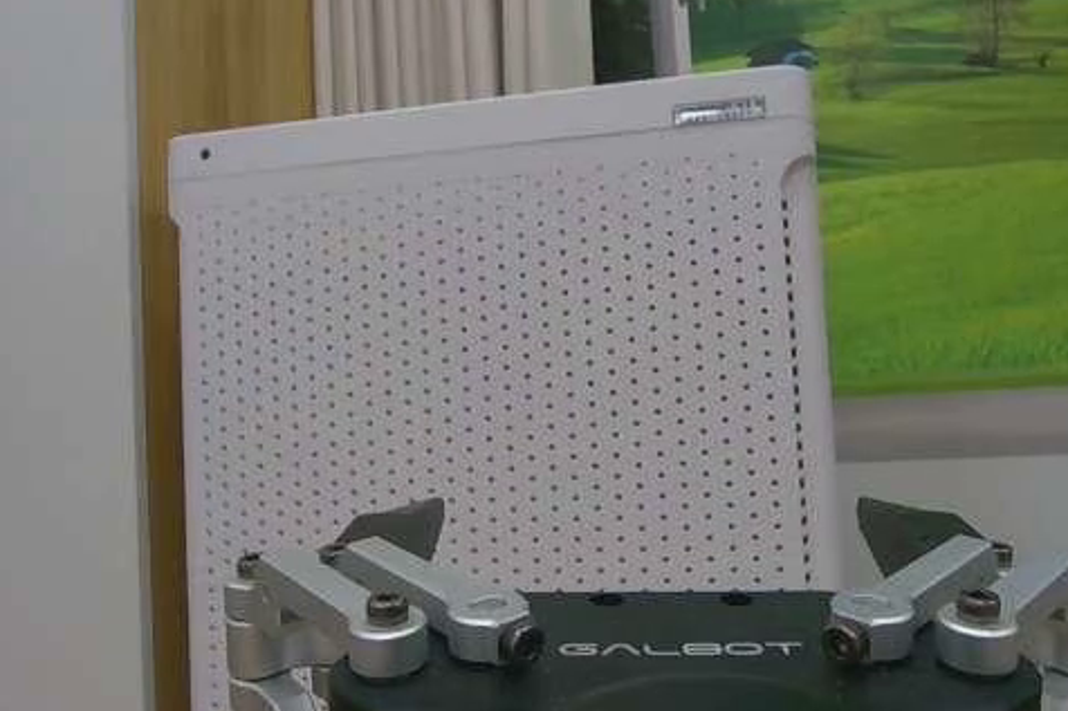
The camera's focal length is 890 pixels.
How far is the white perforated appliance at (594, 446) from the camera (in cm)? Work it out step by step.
Real size ≈ 53.7 cm
Edge pixels: (186, 479), (828, 428)
Size in the image = √((828 - 186)² + (479 - 428)²) = 644 px
Distance = focal length × real size / size in the image = 890 × 53.7 / 644 = 74.2 cm
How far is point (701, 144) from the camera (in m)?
0.671
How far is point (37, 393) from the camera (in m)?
0.812
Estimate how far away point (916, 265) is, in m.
1.120
